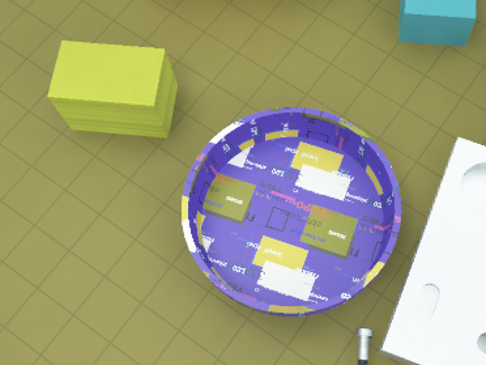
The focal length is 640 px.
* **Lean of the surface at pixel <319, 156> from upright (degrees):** 90
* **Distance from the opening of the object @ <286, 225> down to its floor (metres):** 0.02
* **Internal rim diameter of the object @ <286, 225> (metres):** 0.11
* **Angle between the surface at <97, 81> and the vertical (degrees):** 90
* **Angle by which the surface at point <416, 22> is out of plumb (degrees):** 0
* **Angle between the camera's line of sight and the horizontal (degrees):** 66
